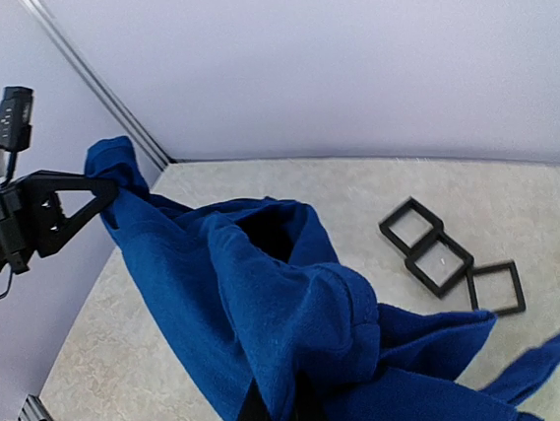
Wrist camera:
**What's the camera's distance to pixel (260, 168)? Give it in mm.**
The depth is 707 millimeters.

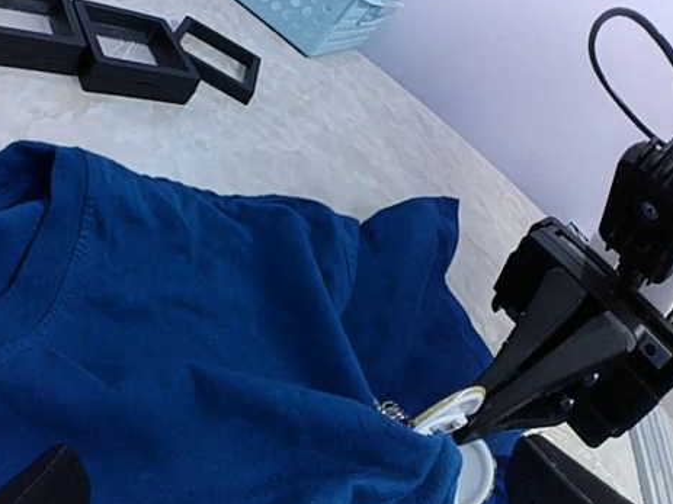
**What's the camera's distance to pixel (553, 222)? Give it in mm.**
The depth is 221 millimeters.

